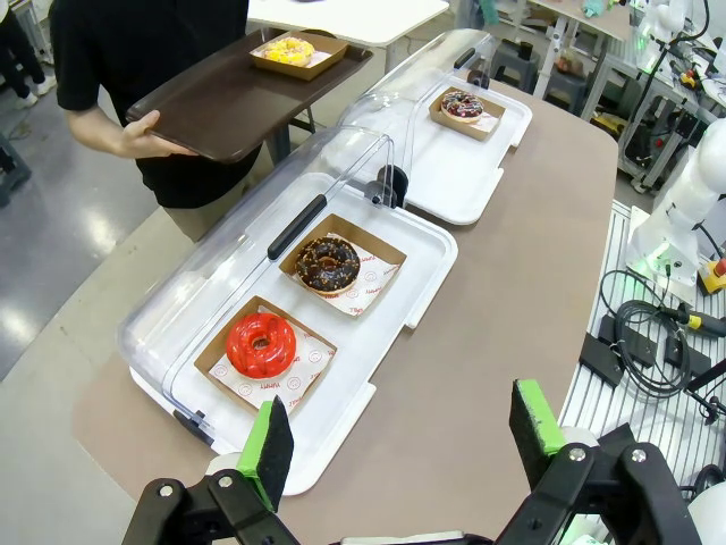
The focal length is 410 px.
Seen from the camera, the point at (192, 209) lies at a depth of 84.7 cm.
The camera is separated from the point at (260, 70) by 60.4 cm.
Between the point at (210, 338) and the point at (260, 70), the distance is 43.1 cm.
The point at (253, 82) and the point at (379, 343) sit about 44.2 cm from each other.
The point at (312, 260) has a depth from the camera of 59.7 cm.
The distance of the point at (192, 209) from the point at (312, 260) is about 41.2 cm.
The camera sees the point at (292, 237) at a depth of 40.8 cm.
